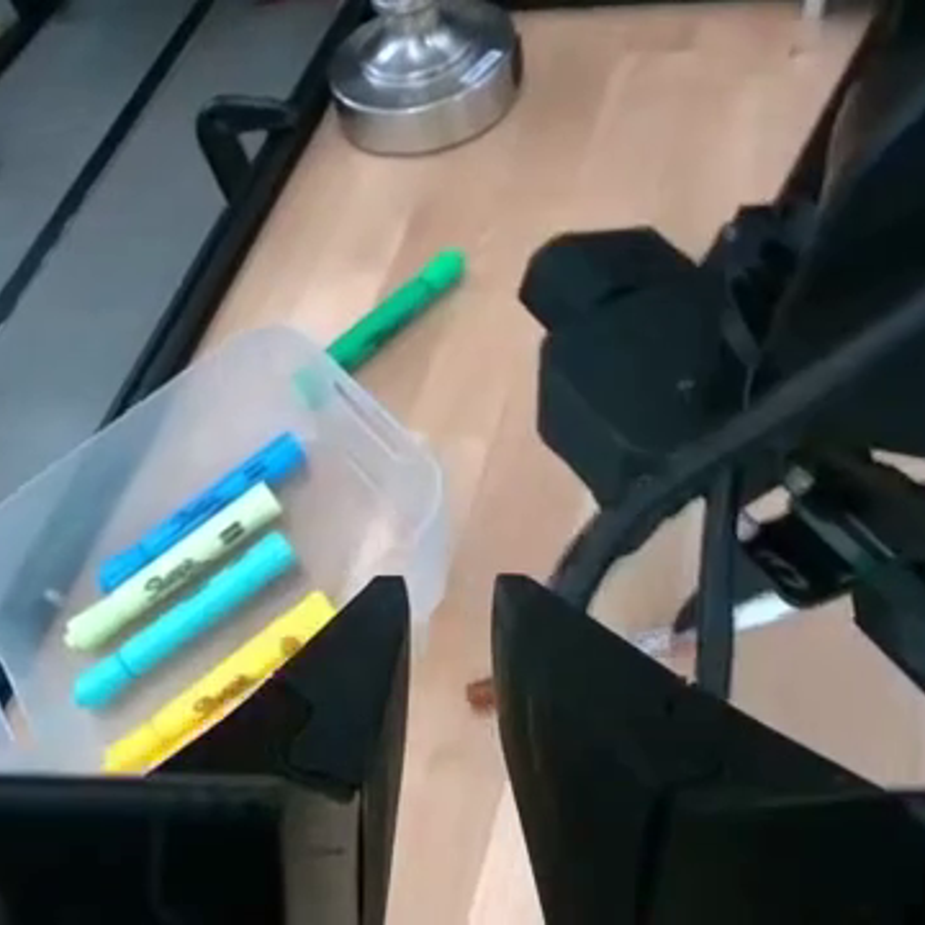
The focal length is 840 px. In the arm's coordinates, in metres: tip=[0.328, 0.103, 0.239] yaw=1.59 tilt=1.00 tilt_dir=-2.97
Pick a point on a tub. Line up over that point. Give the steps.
Tub: pixel (14, 553)
Where the gripper would land: (535, 908)
Gap right in the image: about -0.220 m
Gap up in the image: about 0.148 m
Image right, in the arm's axes = (cos(yaw), sin(yaw)) = (cos(1.59), sin(1.59)) = (-0.019, 1.000)
Image up, in the arm's axes = (-sin(yaw), cos(yaw)) = (-1.000, -0.019)
Move = gap right * image right + gap up * image up = -0.220 * (-0.019, 1.000) + 0.148 * (-1.000, -0.019) = (-0.144, -0.223) m
Goal = tip + move = (0.328, 0.103) + (-0.144, -0.223) = (0.184, -0.120) m
Length of the move = sqrt((-0.144)^2 + (-0.223)^2) = 0.265 m
Lined up already (within 0.02 m)? 0.265 >= 0.02, so no
